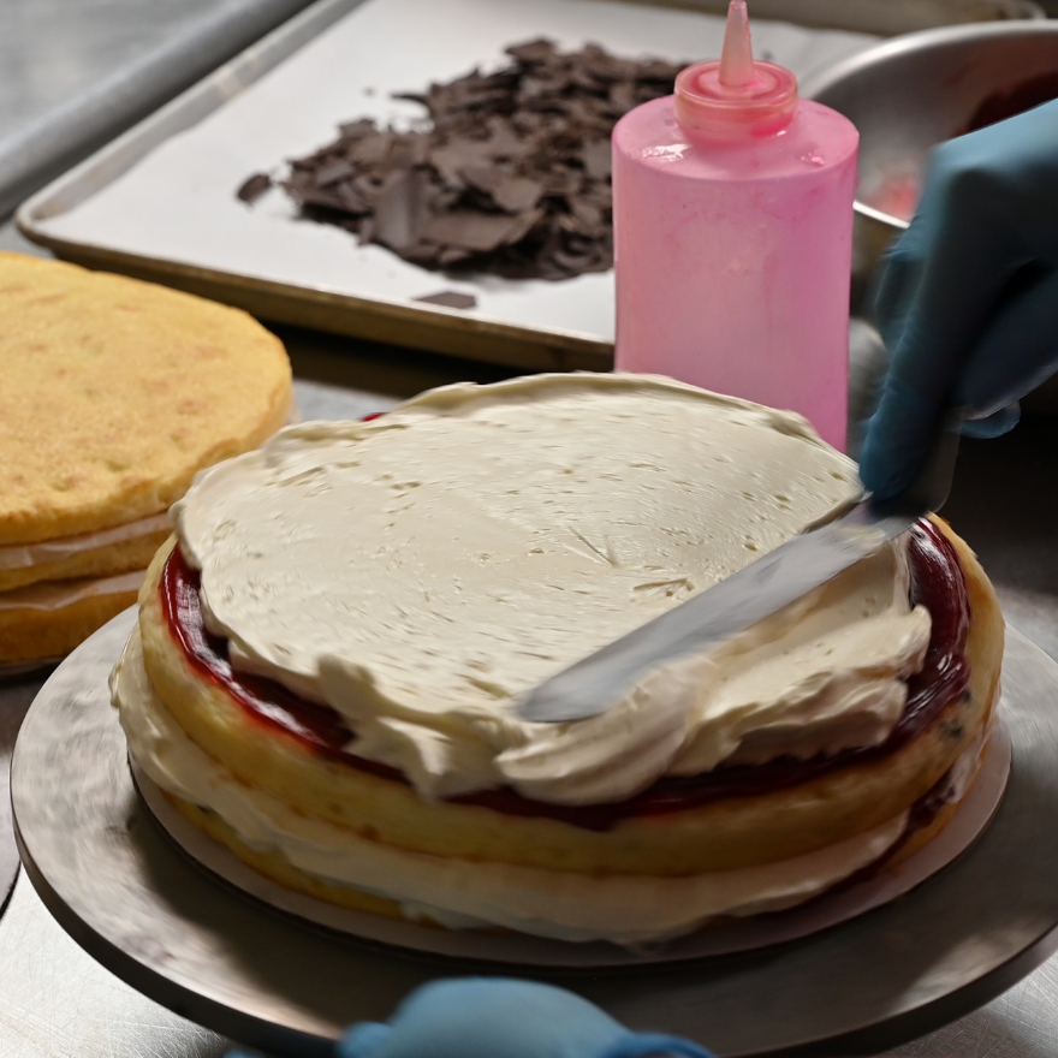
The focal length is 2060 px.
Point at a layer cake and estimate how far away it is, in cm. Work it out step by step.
Position in the image: (509, 586)
Edge pixels: (130, 640), (996, 688)
Size in the image = sqrt((996 - 130)^2 + (688 - 640)^2) = 867 px
Actual size ≈ 25.0 cm
Distance = focal length * actual size / size in the image = 2060 * 25.0 / 867 = 59.4 cm
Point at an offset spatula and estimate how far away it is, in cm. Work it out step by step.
Position in the image: (746, 595)
Edge pixels: (525, 718), (951, 473)
Size in the image = sqrt((951 - 525)^2 + (718 - 473)^2) = 491 px
Actual size ≈ 14.0 cm
Distance = focal length * actual size / size in the image = 2060 * 14.0 / 491 = 58.7 cm
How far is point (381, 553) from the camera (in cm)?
62.6
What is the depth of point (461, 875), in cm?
56.4
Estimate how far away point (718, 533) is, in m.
0.63
